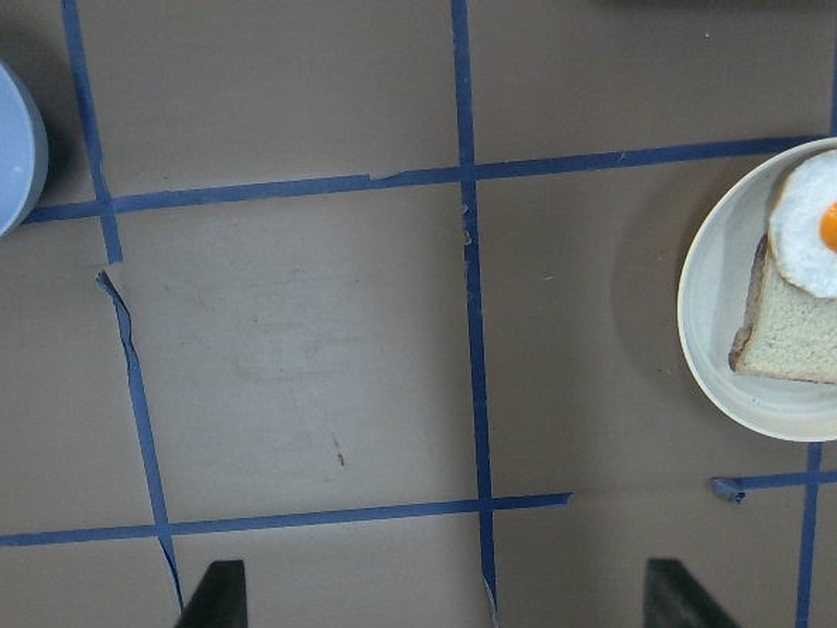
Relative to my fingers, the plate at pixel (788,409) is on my right.
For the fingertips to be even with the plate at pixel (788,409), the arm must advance 11.6 inches.
